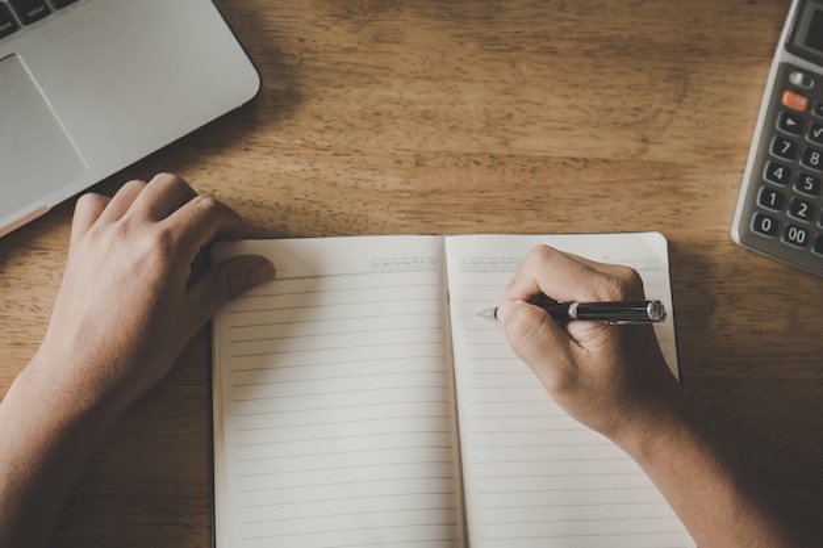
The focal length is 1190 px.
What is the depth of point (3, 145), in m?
0.811
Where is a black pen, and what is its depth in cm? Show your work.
Location: (597, 312)
Opposite edges: (481, 310), (664, 312)
Apparent size = sqrt((664 - 481)^2 + (312 - 310)^2) = 183 px
Actual size: about 11.5 cm
Depth = focal length * actual size / apparent size = 1190 * 11.5 / 183 = 74.8 cm
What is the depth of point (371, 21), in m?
0.890
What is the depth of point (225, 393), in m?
0.805
